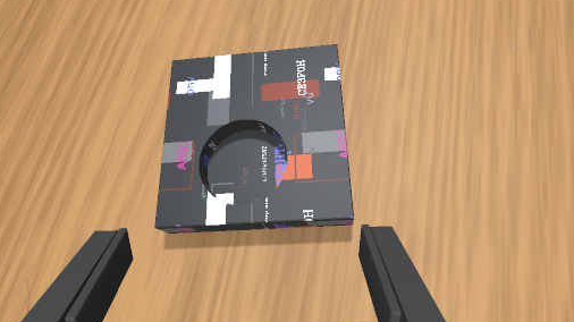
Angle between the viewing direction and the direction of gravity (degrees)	20
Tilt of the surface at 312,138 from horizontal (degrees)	0
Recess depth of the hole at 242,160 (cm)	1.3
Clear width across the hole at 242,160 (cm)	4.3
